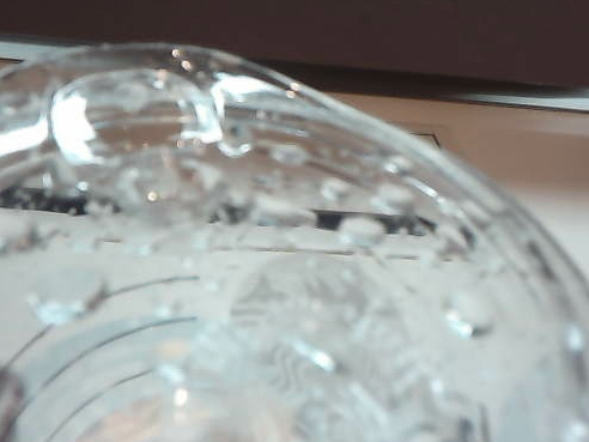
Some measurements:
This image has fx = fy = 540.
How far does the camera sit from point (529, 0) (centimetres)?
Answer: around 32.9 cm
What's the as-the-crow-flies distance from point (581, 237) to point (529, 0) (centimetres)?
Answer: around 15.1 cm
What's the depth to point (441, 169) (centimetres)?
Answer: around 29.2 cm
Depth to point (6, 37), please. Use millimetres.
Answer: around 326 mm
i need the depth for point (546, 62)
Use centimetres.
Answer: around 36.0 cm
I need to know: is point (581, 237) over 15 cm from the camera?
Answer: yes
